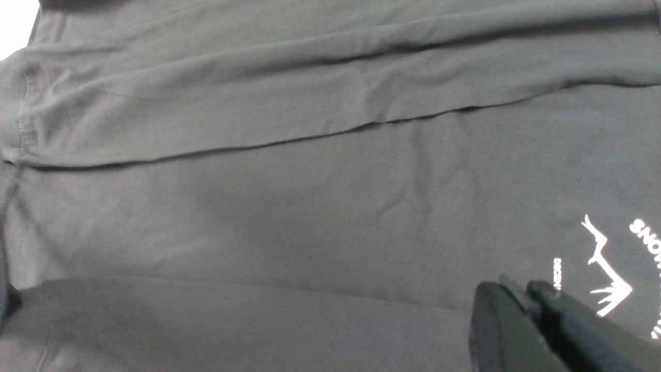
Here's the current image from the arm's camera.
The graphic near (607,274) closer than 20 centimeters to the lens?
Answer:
no
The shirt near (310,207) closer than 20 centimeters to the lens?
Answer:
no
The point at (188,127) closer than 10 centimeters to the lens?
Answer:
no
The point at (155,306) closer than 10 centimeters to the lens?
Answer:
no
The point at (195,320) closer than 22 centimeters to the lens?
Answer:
no
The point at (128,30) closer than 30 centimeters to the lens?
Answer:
no
